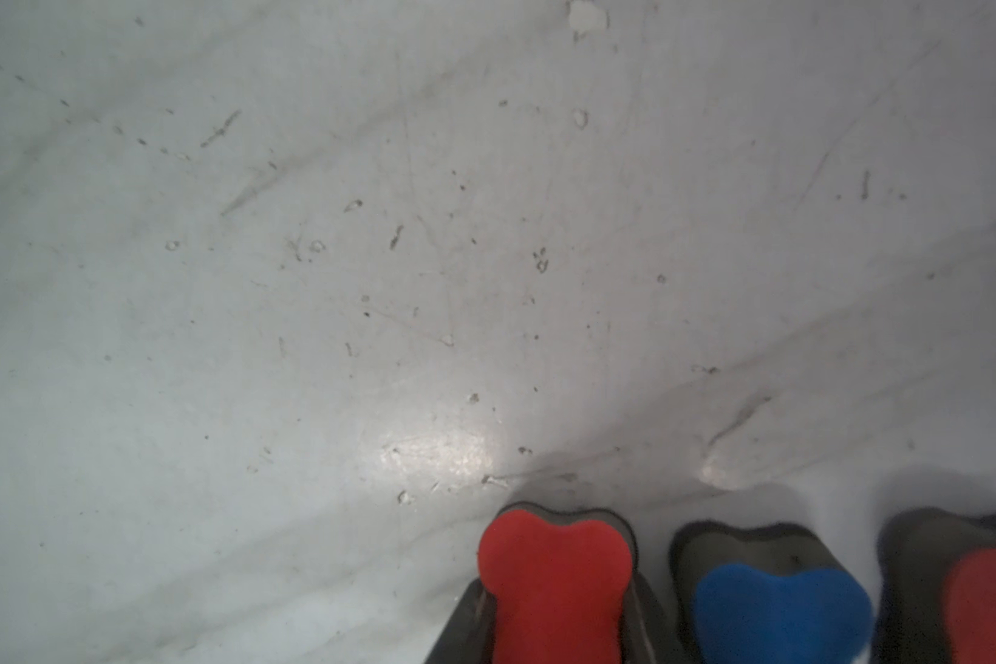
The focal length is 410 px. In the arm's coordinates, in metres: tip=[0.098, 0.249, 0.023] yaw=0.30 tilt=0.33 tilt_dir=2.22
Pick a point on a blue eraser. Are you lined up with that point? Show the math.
Blue eraser: at (777, 618)
Spot straight below the gripper: (558, 597)
Error right in the picture ~ 0.045 m
Error up in the picture ~ 0.005 m (measured in the arm's xy plane; from this camera angle, the point appears below the landing spot)
Picture right, in the arm's axes = (cos(yaw), sin(yaw)) = (cos(0.30), sin(0.30)) = (0.955, 0.296)
Picture up, in the arm's axes = (-sin(yaw), cos(yaw)) = (-0.296, 0.955)
Move = error right * picture right + error up * picture up = 0.045 * (0.955, 0.296) + 0.005 * (-0.296, 0.955) = (0.041, 0.018) m
Target = tip + move = (0.098, 0.249) + (0.041, 0.018) = (0.139, 0.267) m
Length of the move = sqrt(0.041**2 + 0.018**2) = 0.045 m
Lined up (within 0.02 m)? 0.045 >= 0.02, so no
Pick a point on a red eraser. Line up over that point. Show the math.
Red eraser: at (555, 554)
Spot straight below the gripper: (558, 597)
Error right in the picture ~ 0.000 m
Error up in the picture ~ 0.014 m
Picture right, in the arm's axes = (cos(yaw), sin(yaw)) = (cos(0.30), sin(0.30)) = (0.955, 0.296)
Picture up, in the arm's axes = (-sin(yaw), cos(yaw)) = (-0.296, 0.955)
Move = error right * picture right + error up * picture up = 0.000 * (0.955, 0.296) + 0.014 * (-0.296, 0.955) = (-0.004, 0.013) m
Target = tip + move = (0.098, 0.249) + (-0.004, 0.013) = (0.094, 0.262) m
Length of the move = sqrt((-0.004)**2 + 0.013**2) = 0.014 m
Lined up already (within 0.02 m)? 0.014 < 0.02, so yes
